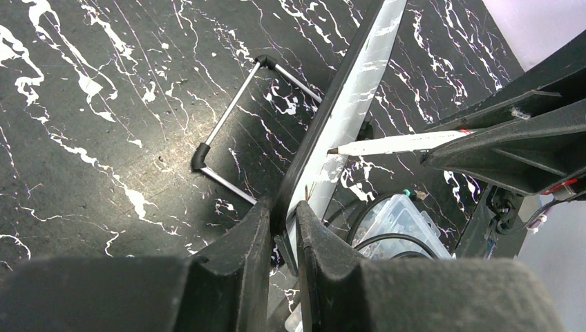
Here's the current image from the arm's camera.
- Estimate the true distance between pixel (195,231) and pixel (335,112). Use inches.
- 7.8 inches
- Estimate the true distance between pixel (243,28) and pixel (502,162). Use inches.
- 11.3 inches
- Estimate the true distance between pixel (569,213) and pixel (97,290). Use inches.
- 33.7 inches
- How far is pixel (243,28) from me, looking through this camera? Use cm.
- 33.8 centimetres
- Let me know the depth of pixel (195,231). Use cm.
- 28.1 centimetres
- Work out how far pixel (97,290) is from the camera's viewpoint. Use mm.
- 32 millimetres
